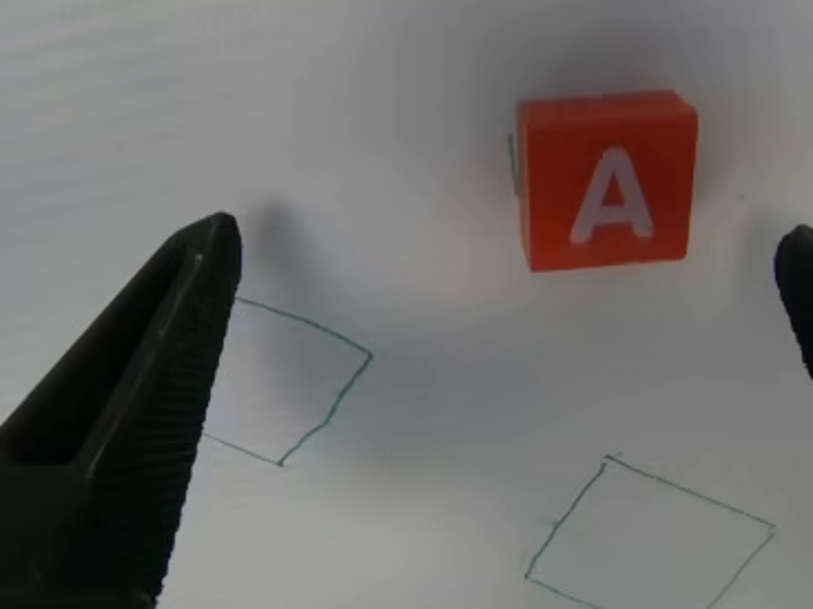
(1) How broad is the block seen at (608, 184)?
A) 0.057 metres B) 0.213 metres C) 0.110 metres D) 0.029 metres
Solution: D
